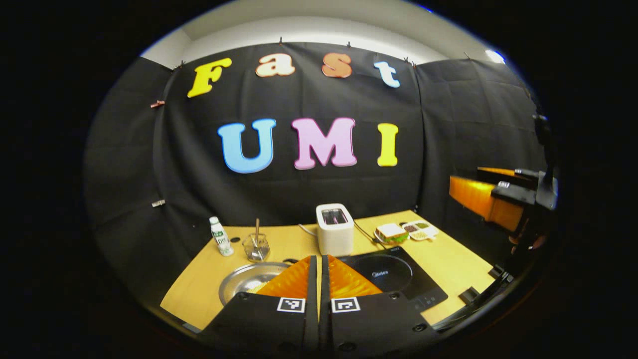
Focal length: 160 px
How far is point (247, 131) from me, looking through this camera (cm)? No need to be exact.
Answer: 79
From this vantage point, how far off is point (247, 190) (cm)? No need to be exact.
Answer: 87
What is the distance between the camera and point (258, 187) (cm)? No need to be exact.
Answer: 88
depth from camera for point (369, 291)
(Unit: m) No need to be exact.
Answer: 0.07
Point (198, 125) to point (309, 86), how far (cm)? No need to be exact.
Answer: 72
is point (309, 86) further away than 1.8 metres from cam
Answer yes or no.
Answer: No.
